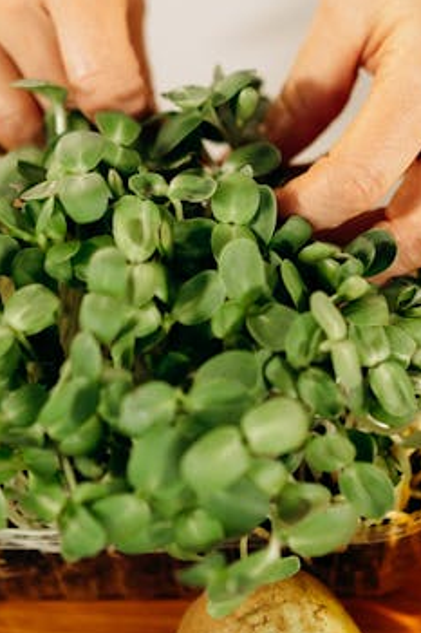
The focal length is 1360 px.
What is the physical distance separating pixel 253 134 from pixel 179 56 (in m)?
0.26

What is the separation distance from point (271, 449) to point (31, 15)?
0.33m

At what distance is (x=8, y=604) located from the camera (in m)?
0.70

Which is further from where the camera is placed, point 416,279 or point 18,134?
point 18,134

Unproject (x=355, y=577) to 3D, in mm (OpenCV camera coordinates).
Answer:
(71, 128, 670)

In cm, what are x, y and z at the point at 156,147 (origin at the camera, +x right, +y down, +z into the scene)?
(-3, -8, 62)

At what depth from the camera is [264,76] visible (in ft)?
2.88

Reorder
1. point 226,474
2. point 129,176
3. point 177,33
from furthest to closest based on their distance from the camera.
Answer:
point 177,33
point 129,176
point 226,474

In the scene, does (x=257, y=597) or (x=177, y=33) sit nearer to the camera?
(x=257, y=597)

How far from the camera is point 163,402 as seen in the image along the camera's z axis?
49 centimetres

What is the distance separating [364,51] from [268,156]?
9 centimetres

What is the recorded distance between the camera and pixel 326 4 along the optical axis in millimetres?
670

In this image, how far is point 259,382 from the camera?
0.51 metres

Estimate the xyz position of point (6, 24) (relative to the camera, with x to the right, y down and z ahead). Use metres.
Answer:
(-0.11, -0.15, 0.71)

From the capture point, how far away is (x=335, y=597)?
2.13ft

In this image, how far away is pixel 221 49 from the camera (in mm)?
900

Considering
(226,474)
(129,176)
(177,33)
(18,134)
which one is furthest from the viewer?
(177,33)

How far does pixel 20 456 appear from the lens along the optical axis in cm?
53

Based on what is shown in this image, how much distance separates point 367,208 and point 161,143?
0.32ft

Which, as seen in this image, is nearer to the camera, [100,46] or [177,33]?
[100,46]

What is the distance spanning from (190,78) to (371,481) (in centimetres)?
44

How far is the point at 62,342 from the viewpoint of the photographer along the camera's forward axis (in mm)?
572

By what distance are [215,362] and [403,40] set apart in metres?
0.21
